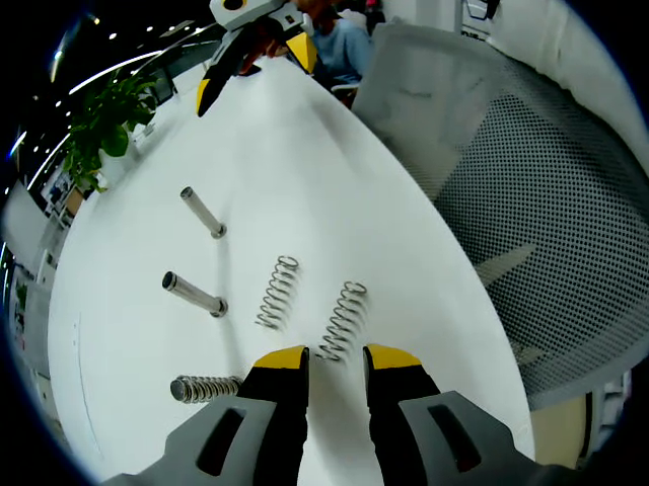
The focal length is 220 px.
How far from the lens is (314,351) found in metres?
0.126

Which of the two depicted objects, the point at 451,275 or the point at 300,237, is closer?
the point at 451,275

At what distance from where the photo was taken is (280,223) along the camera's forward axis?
18.2 centimetres

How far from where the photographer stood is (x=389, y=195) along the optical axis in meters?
0.183

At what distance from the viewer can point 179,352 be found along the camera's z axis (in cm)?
13.0

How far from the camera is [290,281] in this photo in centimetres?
15.3

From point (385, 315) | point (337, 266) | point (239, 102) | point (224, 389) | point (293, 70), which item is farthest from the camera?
point (293, 70)

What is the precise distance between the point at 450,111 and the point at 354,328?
23.6cm

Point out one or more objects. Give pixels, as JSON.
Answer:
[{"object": "grey mesh chair", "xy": [548, 203]}]

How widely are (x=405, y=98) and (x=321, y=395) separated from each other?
313mm

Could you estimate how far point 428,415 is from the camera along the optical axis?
0.158ft

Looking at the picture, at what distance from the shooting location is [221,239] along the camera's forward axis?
0.597 feet

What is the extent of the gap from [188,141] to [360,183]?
387 millimetres

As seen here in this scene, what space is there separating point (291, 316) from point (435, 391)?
0.339 ft

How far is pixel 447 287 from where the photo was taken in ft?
0.447

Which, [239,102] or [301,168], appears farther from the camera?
[239,102]

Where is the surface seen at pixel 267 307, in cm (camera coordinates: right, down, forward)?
(-4.7, 4.3, 14.5)

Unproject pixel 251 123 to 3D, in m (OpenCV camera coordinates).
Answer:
(-0.139, -0.213, 0.305)
